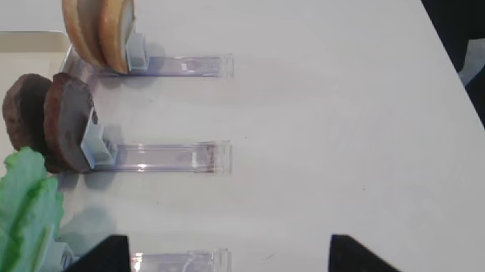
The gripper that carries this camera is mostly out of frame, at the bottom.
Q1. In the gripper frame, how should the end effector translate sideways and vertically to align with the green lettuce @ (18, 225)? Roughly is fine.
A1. It's 0.13 m left and 0.05 m down.

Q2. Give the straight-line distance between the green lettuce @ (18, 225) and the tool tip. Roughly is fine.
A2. It's 0.18 m.

